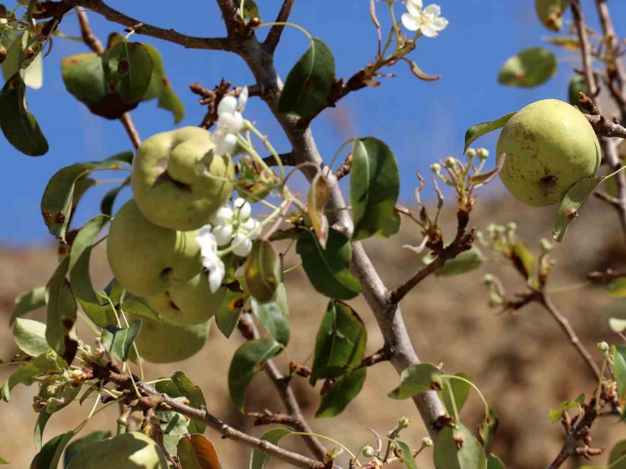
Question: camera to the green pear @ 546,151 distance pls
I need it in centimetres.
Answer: 66.3 cm

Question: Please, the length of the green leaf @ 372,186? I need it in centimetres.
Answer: 5.1 cm

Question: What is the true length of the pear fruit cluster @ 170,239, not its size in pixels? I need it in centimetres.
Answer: 12.2 cm

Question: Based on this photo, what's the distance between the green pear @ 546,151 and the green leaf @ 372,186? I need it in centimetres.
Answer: 11.4 cm

